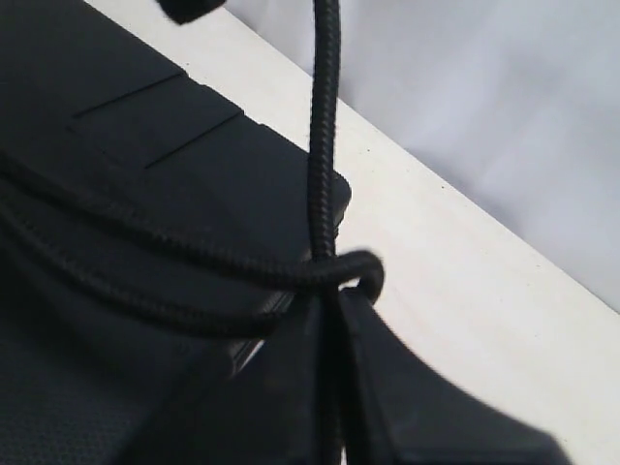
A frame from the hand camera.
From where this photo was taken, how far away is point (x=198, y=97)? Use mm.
258 millimeters
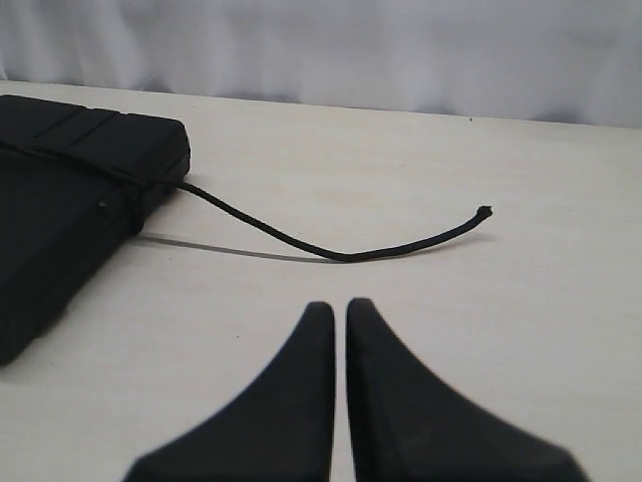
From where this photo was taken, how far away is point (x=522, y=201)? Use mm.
523 millimeters
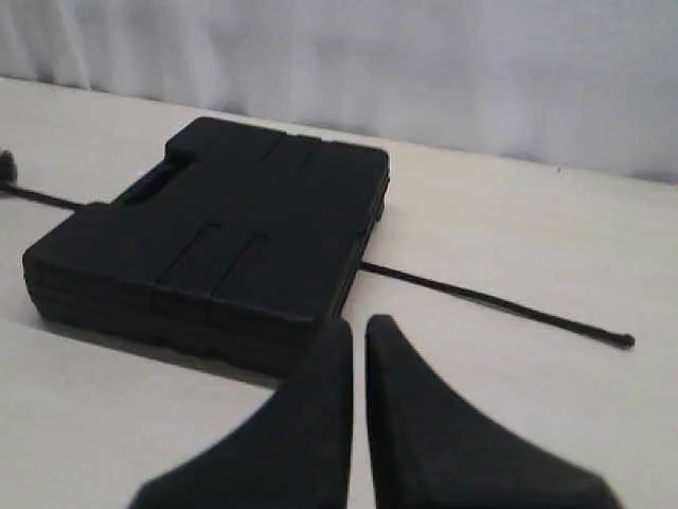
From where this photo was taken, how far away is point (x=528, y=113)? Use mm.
678 millimeters
